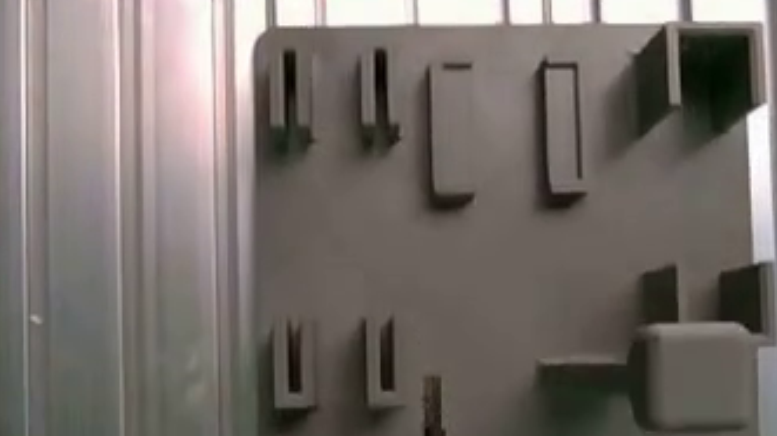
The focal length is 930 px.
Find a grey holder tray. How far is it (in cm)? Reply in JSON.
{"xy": [505, 209], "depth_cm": 38.7}
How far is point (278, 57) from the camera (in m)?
0.369
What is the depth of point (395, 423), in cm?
38.3
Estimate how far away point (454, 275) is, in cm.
38.6
